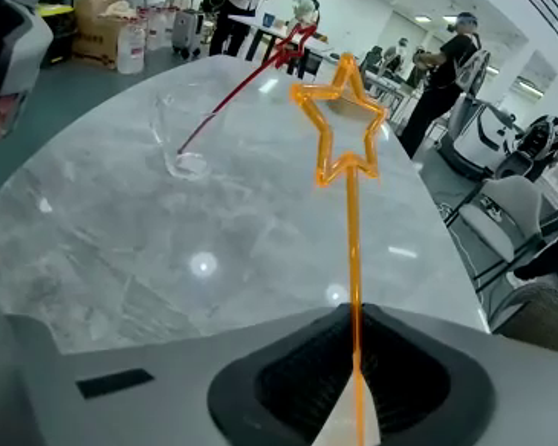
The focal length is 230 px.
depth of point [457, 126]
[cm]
About 247.0 centimetres from the camera.

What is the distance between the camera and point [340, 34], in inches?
Close to 142.9 inches.

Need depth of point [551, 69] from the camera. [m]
About 1.503 metres from the camera.

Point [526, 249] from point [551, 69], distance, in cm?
Straight line: 395.1 centimetres.

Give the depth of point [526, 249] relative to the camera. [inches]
33.2 inches.

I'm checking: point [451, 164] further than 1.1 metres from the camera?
Yes.

